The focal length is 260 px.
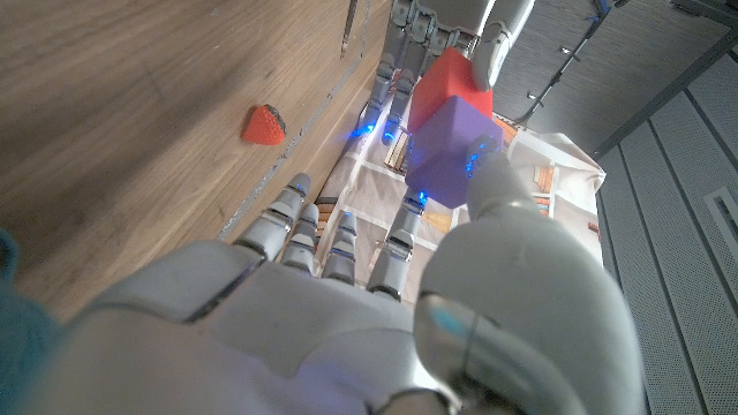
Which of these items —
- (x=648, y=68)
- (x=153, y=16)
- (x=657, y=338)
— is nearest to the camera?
(x=153, y=16)

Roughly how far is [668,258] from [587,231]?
0.877m

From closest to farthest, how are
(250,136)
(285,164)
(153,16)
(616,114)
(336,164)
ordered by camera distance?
(153,16), (250,136), (285,164), (336,164), (616,114)

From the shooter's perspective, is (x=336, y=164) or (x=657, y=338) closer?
(x=336, y=164)

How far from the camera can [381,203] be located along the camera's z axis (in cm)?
69.9

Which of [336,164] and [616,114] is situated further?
[616,114]

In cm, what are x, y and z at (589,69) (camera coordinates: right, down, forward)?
(126.0, -79.0, 150.2)

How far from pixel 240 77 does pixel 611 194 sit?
2084 millimetres

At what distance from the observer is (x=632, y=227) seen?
1411mm

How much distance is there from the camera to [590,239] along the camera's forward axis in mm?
765

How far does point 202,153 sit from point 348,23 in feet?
1.190

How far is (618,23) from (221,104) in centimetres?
193.1

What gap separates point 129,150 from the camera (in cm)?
18.6

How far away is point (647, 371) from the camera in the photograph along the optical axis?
110.8 centimetres

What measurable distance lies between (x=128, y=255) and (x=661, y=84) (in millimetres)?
2312

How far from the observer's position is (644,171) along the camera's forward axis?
4.885ft

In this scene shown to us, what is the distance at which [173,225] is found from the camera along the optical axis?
250 millimetres

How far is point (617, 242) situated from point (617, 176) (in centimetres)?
43.1

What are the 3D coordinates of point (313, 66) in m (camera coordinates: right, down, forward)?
(-0.094, -0.217, 0.403)

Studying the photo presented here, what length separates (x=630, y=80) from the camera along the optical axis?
4.849 feet

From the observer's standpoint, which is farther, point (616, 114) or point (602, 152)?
point (602, 152)

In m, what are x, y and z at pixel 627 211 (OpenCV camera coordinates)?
(1.449, -0.027, 1.469)

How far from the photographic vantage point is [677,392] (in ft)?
3.301
